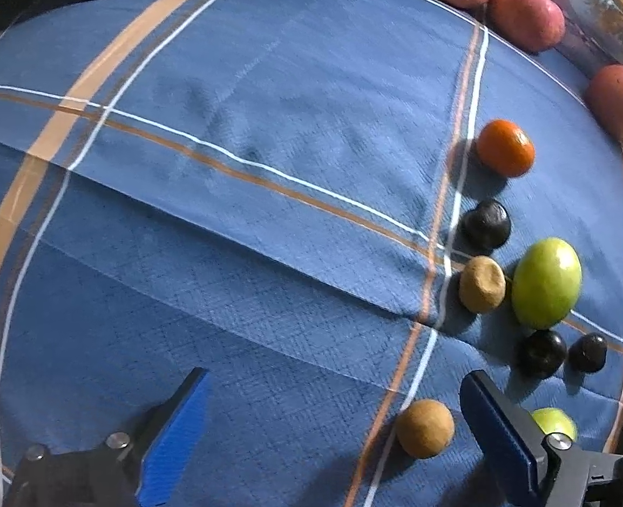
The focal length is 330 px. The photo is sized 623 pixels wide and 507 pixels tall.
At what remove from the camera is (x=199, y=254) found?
0.139 meters

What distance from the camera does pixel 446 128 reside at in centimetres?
17.8

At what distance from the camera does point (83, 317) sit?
12.4 centimetres

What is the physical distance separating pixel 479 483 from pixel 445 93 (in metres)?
0.236

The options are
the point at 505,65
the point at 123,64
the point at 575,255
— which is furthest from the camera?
the point at 505,65

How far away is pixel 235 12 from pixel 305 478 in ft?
0.907

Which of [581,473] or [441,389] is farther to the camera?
[441,389]

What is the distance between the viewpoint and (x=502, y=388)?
5.66 inches

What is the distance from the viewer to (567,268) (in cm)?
13.0

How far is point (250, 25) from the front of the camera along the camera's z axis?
0.178 meters

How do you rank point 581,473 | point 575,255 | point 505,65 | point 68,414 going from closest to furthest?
point 581,473
point 68,414
point 575,255
point 505,65

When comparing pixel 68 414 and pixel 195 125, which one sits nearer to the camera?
pixel 68 414

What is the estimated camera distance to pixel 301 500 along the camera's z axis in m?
0.118

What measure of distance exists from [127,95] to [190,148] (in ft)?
0.200

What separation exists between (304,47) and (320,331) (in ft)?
0.546

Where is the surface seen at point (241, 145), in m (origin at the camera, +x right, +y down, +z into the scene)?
(-0.035, -0.053, 0.155)

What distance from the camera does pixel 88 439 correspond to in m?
0.110

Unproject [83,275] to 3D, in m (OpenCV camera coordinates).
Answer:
(-0.107, 0.008, 0.129)

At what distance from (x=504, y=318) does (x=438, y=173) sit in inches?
3.43

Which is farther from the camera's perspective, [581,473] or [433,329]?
[433,329]

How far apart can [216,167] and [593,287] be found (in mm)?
250

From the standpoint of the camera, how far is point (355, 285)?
0.145m

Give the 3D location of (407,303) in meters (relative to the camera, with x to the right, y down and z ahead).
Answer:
(0.044, 0.023, 0.146)
